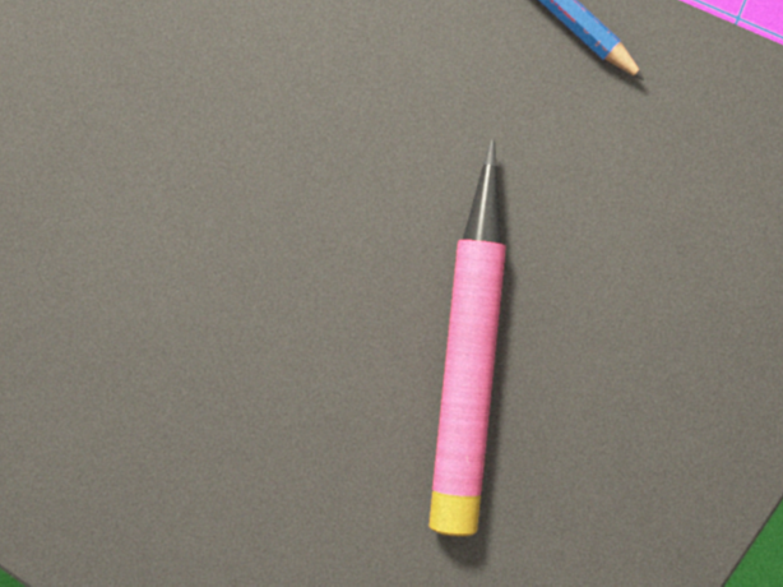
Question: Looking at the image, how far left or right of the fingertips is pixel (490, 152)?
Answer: 6 mm right

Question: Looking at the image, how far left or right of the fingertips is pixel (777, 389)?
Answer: 110 mm right

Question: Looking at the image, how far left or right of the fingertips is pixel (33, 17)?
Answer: 152 mm left

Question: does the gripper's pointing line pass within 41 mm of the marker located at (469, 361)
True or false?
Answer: False

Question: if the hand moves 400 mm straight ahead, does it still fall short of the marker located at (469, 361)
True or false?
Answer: False

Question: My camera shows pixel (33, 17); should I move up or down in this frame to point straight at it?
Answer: Up

